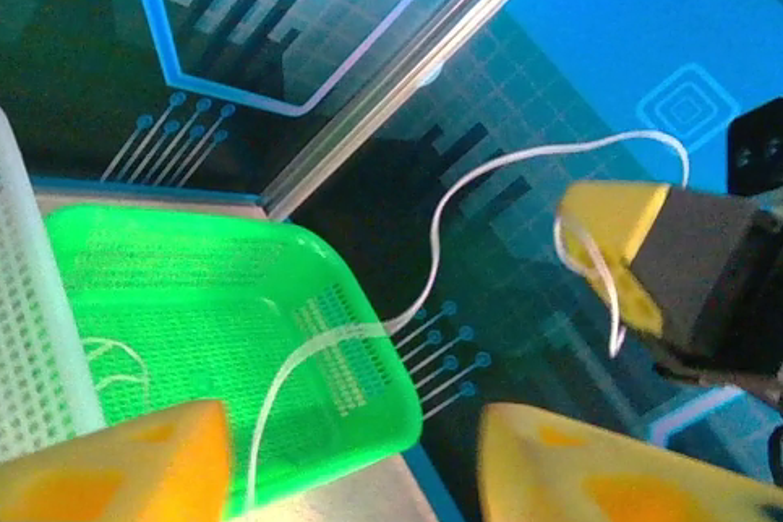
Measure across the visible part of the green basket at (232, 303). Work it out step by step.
Actual span ~ 26.6 cm
Edge pixels: (188, 211), (294, 493)
Apparent span = sqrt((294 - 188)**2 + (493 - 211)**2) = 301 px
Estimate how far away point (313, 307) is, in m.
0.740
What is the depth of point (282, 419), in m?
0.638
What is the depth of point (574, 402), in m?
0.694
